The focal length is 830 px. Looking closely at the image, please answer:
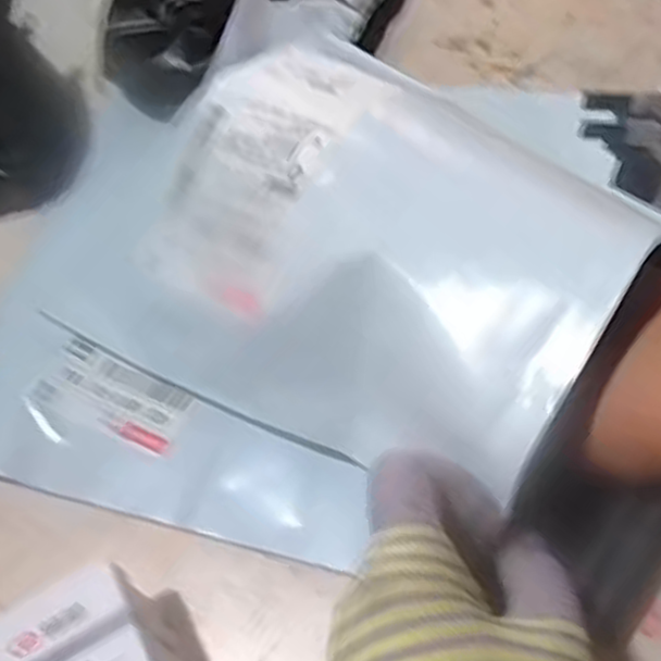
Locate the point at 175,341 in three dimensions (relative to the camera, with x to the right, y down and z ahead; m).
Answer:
(-0.063, 0.006, 0.371)

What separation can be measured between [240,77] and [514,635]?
0.267 m

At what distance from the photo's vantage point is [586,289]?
280mm

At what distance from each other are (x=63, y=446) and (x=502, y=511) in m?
0.203

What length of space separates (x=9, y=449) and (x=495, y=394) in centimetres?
21.9

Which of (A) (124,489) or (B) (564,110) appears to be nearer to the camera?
(A) (124,489)

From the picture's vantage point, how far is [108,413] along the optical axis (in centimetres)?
38.4

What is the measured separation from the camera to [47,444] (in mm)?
381

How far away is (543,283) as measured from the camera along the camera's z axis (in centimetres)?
29.0

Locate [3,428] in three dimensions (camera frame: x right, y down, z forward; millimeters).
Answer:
(-139, 45, 387)

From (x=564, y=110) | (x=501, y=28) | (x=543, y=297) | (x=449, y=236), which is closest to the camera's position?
(x=543, y=297)

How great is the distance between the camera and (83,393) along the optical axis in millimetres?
390

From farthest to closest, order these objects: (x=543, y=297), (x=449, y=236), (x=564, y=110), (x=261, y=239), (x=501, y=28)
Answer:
(x=501, y=28) → (x=564, y=110) → (x=261, y=239) → (x=449, y=236) → (x=543, y=297)

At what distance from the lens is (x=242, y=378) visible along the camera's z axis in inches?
13.97

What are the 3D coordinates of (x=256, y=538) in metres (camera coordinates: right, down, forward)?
(-0.029, 0.086, 0.343)

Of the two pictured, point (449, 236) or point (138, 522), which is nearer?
point (449, 236)

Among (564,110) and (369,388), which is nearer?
(369,388)

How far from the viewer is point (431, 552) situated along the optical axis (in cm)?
23.8

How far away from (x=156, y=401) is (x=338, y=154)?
5.32 inches

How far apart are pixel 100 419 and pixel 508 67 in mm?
275

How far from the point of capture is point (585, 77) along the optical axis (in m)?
0.435

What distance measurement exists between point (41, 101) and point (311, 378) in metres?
0.243

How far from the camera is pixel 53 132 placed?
1.552 feet
